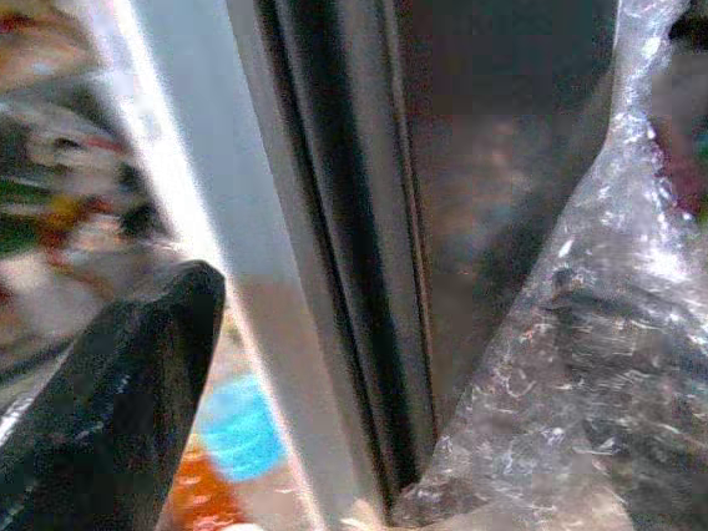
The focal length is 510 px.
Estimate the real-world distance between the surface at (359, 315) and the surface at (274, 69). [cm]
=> 5 centimetres.
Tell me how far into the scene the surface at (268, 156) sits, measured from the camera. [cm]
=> 9 centimetres.
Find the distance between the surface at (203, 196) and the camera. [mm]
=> 93 millimetres.
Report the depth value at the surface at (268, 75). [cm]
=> 9 centimetres.
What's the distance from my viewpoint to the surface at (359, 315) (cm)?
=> 11 centimetres.
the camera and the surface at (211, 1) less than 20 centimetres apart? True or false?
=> True.
